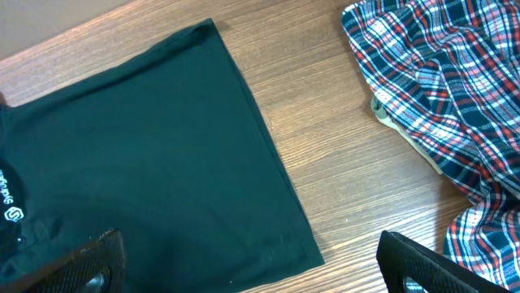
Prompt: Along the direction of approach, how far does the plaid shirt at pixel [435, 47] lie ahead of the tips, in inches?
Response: 12 inches

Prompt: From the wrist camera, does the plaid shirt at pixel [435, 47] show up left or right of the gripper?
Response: right

